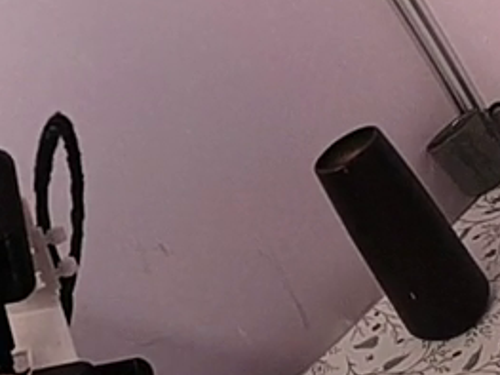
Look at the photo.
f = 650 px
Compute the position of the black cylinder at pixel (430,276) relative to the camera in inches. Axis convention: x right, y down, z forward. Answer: 6.4, 2.3, 23.4
